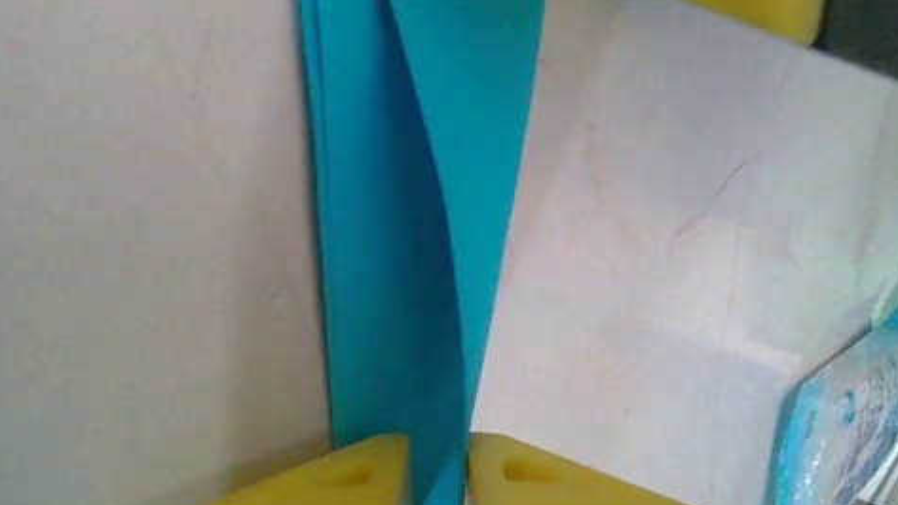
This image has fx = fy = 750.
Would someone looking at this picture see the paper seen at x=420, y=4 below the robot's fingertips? no
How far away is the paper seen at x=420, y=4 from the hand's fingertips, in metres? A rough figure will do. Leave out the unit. 0.06
